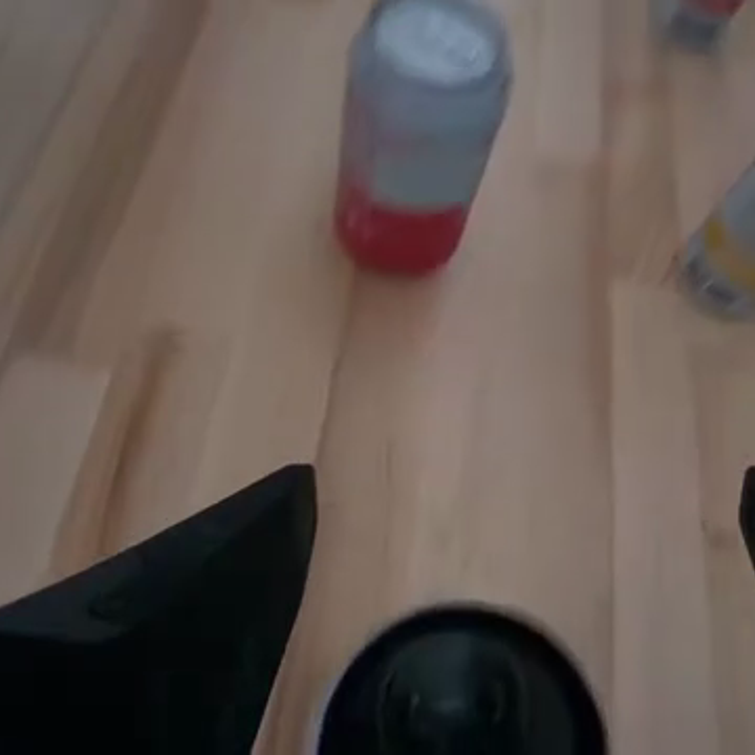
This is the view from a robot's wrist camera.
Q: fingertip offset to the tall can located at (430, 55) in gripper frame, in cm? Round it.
left 3 centimeters, up 8 centimeters and forward 17 centimeters
